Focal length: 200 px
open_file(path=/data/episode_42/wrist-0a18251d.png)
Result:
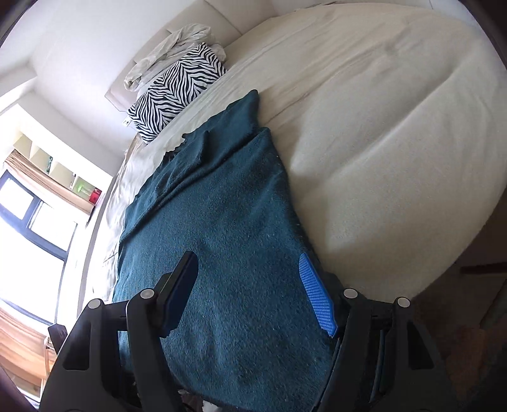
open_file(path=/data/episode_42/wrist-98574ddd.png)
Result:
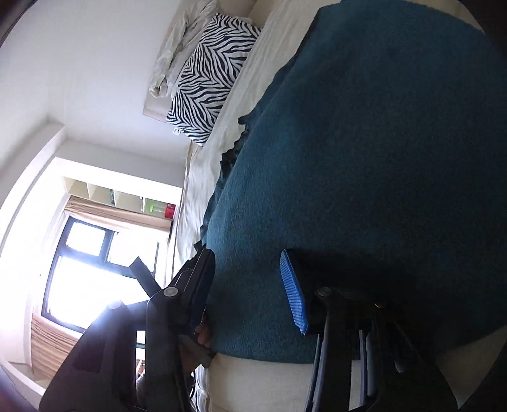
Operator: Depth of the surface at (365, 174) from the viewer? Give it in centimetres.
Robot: 9.2
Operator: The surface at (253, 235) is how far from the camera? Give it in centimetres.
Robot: 18.5
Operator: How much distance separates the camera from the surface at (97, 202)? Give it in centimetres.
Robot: 225.0
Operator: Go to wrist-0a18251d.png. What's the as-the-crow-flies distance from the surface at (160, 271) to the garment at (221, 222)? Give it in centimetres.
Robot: 13.8
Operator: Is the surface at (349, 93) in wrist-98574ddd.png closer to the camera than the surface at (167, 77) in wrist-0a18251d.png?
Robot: Yep.
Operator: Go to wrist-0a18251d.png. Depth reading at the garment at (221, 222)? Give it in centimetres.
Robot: 23.6
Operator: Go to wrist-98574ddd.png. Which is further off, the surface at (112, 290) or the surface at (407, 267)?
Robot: surface at (112, 290)
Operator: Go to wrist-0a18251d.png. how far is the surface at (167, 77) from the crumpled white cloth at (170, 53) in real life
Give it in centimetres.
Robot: 21.5
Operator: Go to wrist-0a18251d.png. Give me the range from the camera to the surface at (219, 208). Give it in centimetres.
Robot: 25.5
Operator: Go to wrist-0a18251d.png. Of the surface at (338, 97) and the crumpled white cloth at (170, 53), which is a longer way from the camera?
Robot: crumpled white cloth at (170, 53)
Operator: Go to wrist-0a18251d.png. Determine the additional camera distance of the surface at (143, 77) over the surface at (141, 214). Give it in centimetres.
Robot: 48.4
